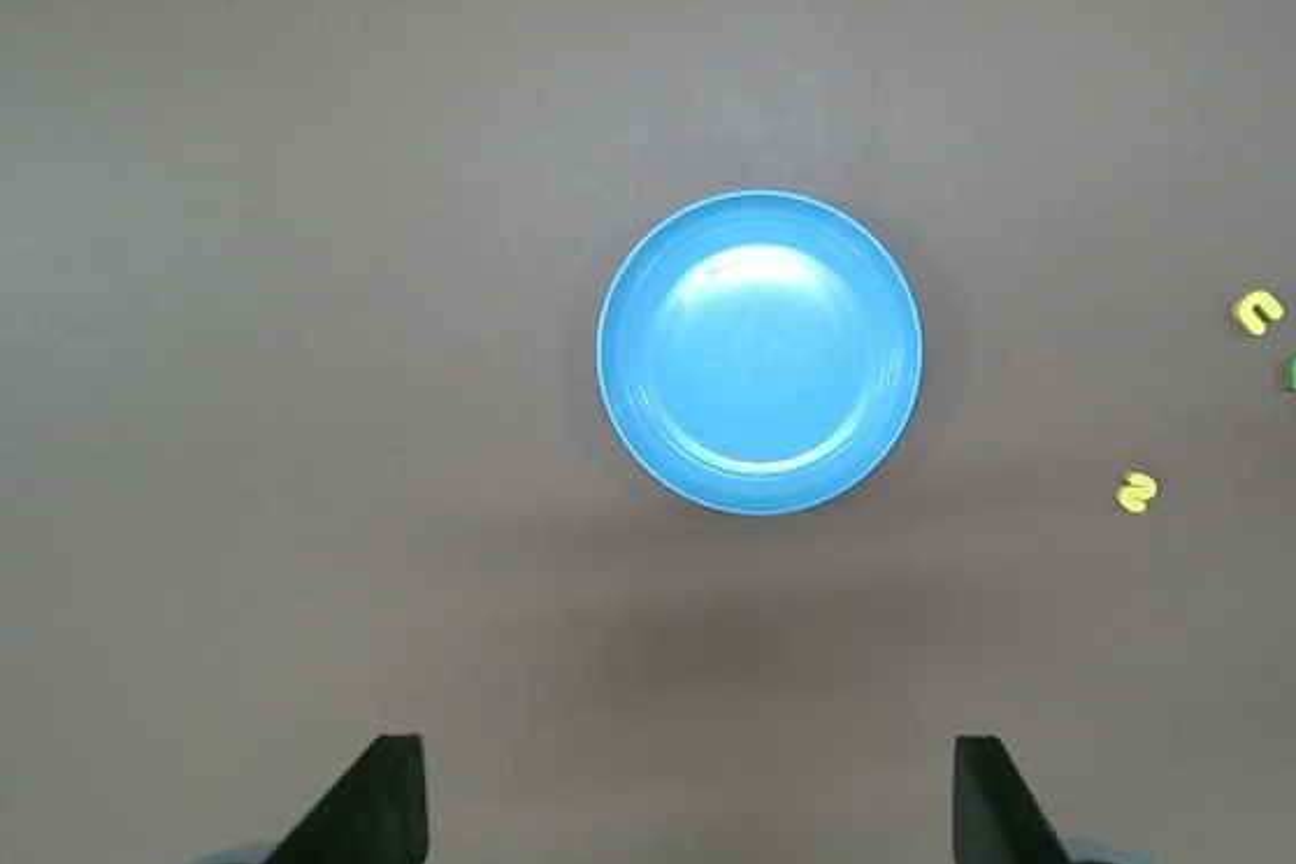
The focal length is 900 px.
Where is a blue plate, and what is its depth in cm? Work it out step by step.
Pixel: (758, 335)
Edge pixels: (645, 466), (875, 236)
Size in the image = sqrt((875 - 645)**2 + (466 - 236)**2) = 325 px
True size ~ 19.7 cm
Distance = focal length * true size / size in the image = 900 * 19.7 / 325 = 54.6 cm
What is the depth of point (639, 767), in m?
0.605
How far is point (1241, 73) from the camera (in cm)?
54.6
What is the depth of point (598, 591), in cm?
58.9
